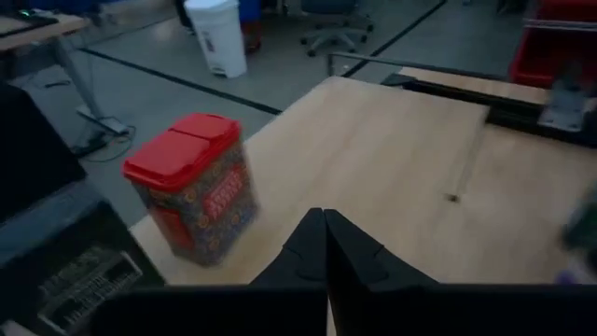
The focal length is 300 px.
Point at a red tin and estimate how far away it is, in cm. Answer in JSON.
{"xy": [191, 195], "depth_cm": 17.0}
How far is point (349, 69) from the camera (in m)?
2.64
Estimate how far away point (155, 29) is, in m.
4.18
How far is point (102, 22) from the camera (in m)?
4.18
